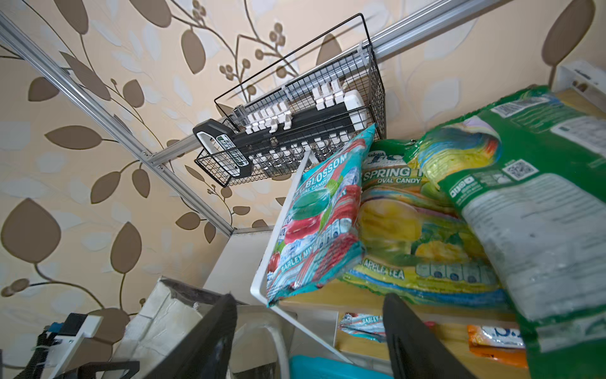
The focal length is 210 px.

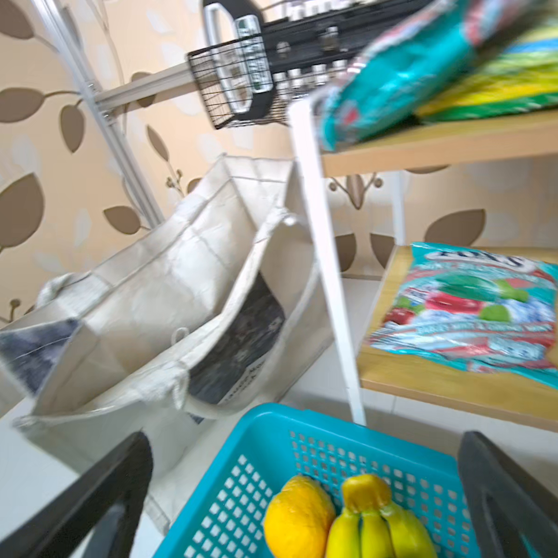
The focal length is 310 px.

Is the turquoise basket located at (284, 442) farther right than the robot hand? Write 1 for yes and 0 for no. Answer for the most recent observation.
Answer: 0
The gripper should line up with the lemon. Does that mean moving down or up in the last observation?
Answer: down
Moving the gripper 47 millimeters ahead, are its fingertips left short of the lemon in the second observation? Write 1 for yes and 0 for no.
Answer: 1
